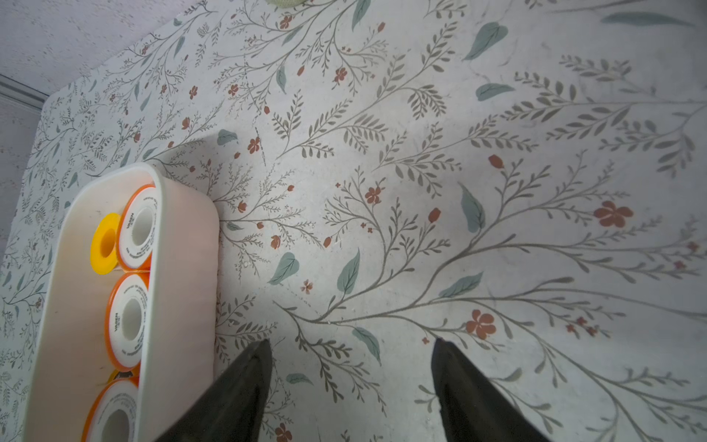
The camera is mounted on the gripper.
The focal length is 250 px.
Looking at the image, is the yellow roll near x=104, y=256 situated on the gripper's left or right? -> left
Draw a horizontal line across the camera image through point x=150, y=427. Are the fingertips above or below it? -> above
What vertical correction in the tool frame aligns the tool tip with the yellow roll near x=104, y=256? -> 5.8 cm down
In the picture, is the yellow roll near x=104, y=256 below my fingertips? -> no
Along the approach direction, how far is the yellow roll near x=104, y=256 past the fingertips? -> 14.1 cm
